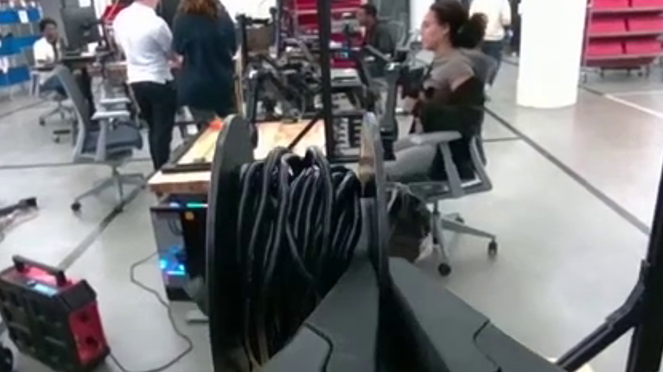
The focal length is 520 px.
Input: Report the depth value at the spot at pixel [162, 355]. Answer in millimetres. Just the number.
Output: 2255
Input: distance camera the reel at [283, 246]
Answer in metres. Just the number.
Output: 0.11
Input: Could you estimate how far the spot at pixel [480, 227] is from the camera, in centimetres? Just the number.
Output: 334
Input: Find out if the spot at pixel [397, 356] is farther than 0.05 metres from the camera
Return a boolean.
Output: true
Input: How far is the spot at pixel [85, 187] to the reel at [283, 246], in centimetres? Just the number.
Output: 459
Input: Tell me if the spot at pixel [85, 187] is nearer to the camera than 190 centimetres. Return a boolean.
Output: false
